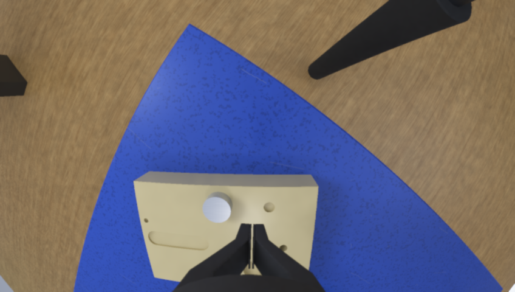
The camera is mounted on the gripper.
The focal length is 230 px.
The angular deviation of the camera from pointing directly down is 10°.
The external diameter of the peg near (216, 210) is 2.7 centimetres.
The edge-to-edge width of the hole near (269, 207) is 1.1 centimetres.
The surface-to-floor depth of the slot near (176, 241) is 0.3 centimetres.
